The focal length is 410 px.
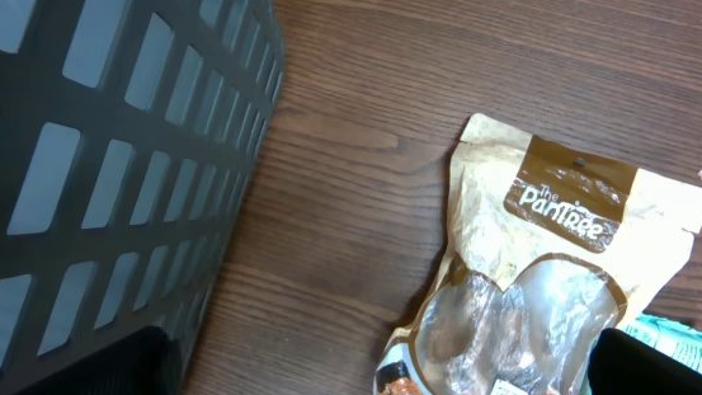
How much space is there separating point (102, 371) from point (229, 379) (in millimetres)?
259

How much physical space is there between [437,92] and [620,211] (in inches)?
5.75

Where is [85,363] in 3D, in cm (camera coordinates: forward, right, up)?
(7.4, -4.7, -2.9)

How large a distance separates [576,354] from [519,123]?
162 mm

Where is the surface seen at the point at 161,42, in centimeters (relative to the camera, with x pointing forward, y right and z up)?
(14.2, -6.4, 5.2)

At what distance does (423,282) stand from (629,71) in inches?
8.44

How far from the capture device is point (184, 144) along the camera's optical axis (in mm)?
182

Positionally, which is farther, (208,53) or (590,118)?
(590,118)

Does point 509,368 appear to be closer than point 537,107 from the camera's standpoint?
Yes

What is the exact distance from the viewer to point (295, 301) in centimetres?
30.4

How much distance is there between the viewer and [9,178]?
101 mm

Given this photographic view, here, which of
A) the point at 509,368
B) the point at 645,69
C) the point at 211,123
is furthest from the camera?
the point at 645,69

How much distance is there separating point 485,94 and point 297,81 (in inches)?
5.47

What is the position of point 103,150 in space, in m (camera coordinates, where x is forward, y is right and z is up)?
(0.130, -0.076, 0.014)

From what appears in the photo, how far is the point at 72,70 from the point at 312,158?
203 mm

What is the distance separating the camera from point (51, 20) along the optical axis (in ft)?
0.324

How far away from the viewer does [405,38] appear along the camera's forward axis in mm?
306

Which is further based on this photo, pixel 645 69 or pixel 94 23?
pixel 645 69

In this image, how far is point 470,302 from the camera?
259mm

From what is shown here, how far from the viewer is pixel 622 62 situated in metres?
0.291

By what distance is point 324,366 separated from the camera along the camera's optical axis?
0.300 metres

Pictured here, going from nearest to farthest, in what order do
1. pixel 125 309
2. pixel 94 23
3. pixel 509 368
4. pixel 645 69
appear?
pixel 94 23, pixel 125 309, pixel 509 368, pixel 645 69

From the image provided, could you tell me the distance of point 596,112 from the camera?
290 mm
